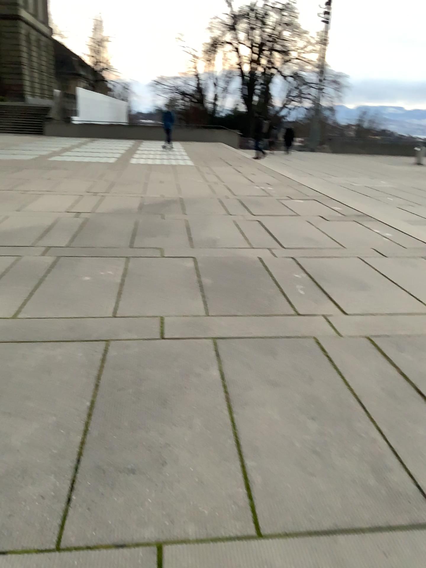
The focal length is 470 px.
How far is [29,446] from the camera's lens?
7.27 ft

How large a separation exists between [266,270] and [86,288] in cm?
178

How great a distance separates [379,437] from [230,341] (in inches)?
49.5

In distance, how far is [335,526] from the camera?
1.83 metres

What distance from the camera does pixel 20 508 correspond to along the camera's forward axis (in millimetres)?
1863

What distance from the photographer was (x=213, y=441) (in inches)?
89.8

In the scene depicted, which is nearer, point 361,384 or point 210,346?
point 361,384

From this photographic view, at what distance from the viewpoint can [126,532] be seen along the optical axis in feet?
5.80

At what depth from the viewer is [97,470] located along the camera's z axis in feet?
6.78

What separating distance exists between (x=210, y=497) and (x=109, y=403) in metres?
0.85

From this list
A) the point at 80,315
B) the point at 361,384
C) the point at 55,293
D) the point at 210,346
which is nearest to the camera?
the point at 361,384

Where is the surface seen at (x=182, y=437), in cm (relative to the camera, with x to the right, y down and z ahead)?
(-15, 78, 231)

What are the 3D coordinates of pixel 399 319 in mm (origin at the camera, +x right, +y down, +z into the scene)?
(1507, 336, 3787)

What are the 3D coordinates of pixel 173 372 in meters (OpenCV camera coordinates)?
(-0.24, 0.59, 2.90)

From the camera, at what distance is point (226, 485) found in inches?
79.1

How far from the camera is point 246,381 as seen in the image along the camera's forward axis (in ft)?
9.27

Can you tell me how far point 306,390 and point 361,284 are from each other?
6.86 feet

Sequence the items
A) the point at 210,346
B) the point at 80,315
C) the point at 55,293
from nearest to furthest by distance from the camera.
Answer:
1. the point at 210,346
2. the point at 80,315
3. the point at 55,293

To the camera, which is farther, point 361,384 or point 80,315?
point 80,315

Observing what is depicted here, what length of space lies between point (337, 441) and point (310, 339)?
45.2 inches

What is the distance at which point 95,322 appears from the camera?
3.56m

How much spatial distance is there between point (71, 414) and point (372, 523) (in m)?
1.51
